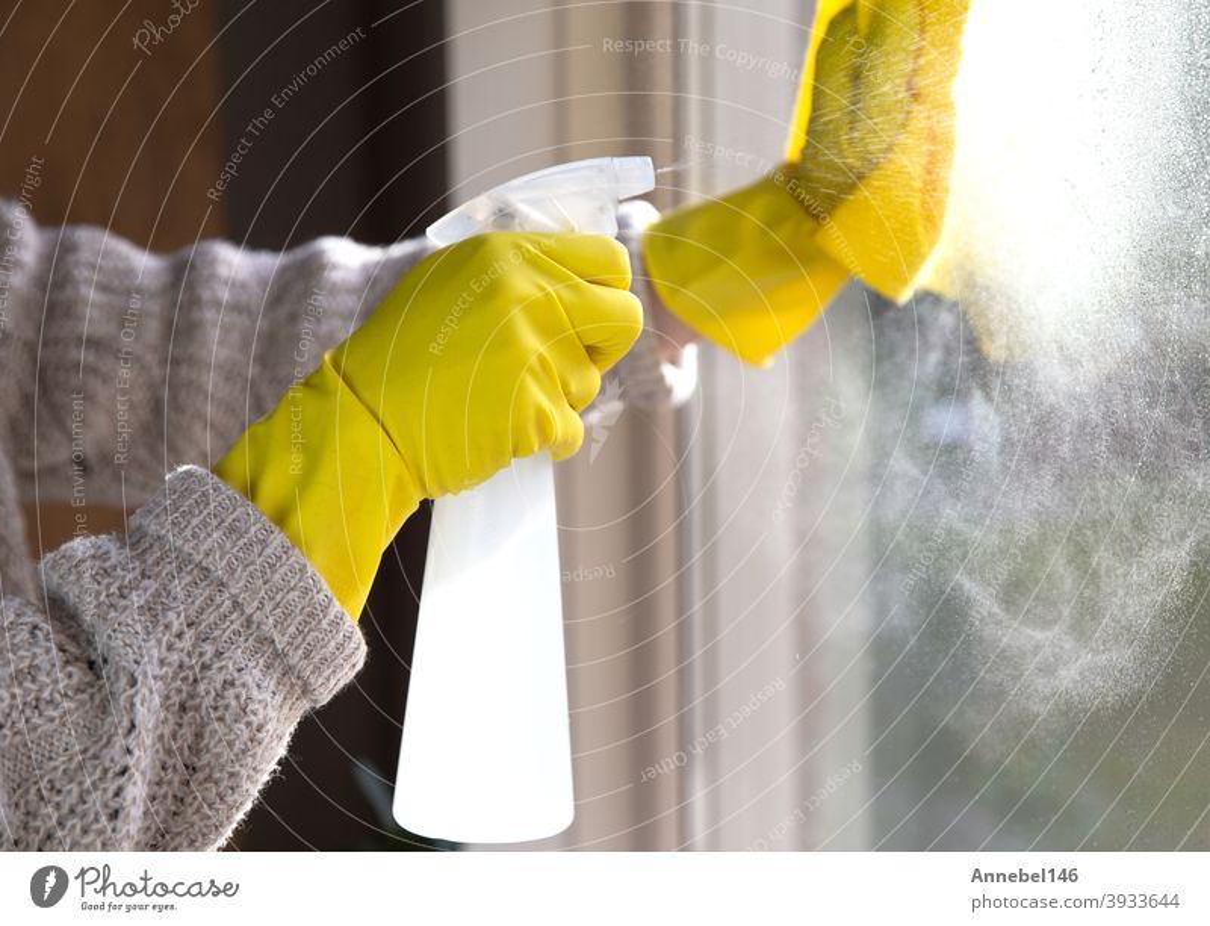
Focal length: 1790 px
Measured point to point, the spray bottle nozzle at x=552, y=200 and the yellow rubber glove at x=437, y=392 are 3.5 in apart.
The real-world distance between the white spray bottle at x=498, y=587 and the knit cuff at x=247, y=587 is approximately 3.8 in.
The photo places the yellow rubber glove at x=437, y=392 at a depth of 27.9 in.
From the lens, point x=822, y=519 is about 30.5 in away.
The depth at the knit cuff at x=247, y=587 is 26.5 in.
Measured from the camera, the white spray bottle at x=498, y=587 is 27.5 in away.
